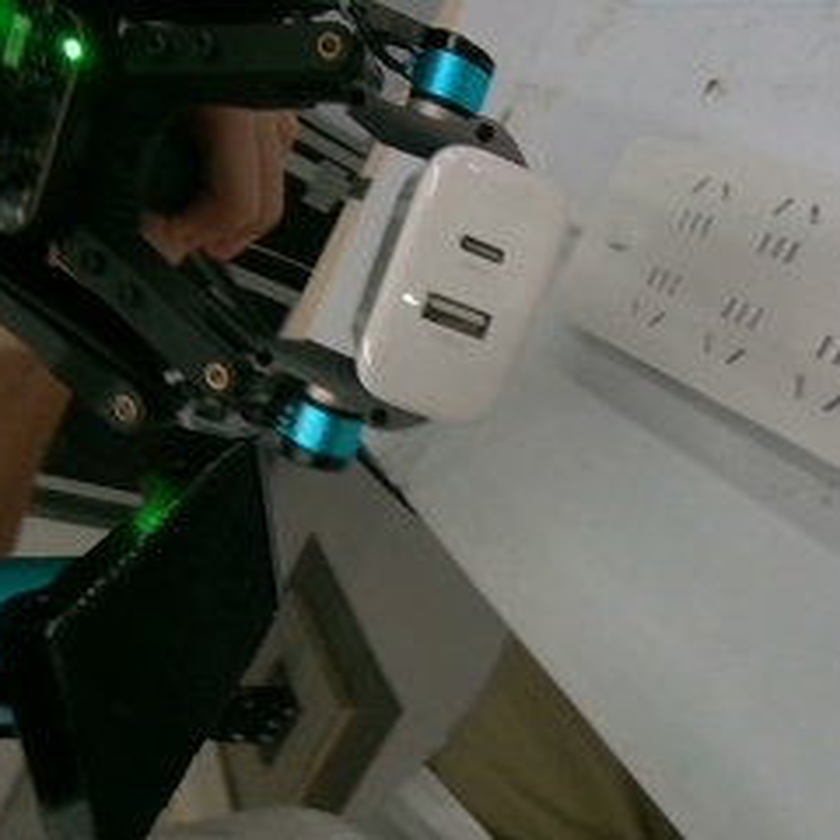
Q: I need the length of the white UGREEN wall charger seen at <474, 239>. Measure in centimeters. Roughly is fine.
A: 5 centimetres.
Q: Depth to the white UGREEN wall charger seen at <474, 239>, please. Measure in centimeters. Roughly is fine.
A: 13 centimetres.
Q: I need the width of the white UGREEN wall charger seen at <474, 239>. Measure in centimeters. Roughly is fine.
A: 3 centimetres.
